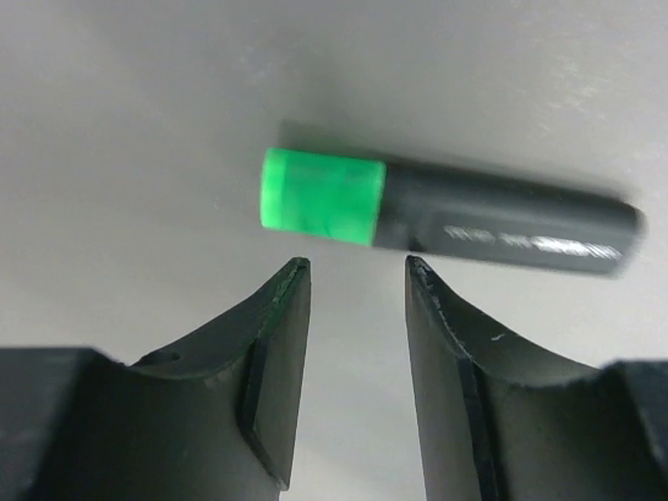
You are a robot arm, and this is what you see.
> For the green-capped black highlighter, what's the left/right correction for the gripper?
A) right 0.9 inches B) left 0.9 inches
A)
